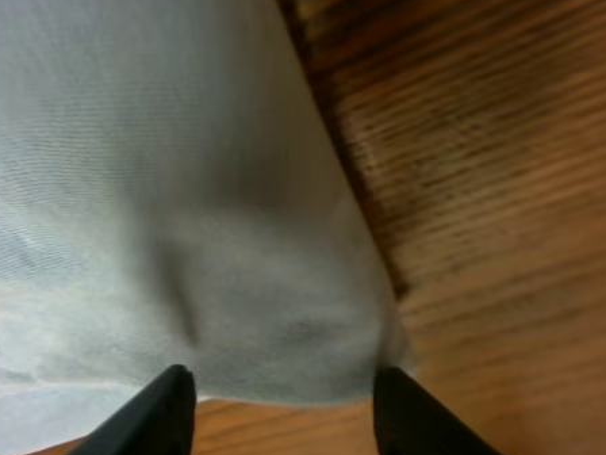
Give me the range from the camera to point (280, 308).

About 11.3 centimeters.

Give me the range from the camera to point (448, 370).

About 13.1 centimeters.

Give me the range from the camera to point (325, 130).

About 9.0 centimeters.

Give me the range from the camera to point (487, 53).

About 7.9 centimeters.

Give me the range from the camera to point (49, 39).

About 7.8 centimeters.

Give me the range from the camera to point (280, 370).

About 12.7 centimeters.

